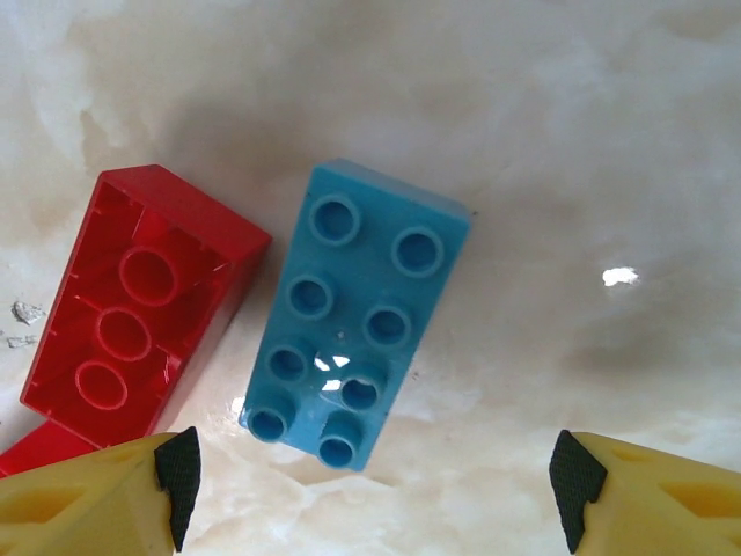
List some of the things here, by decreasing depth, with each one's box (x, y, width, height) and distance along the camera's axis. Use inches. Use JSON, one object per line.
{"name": "red toy brick", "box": [0, 420, 96, 56], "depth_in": 5.1}
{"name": "red toy brick", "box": [21, 166, 250, 281], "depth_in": 3.9}
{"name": "blue toy brick", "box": [240, 160, 230, 311], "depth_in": 3.6}

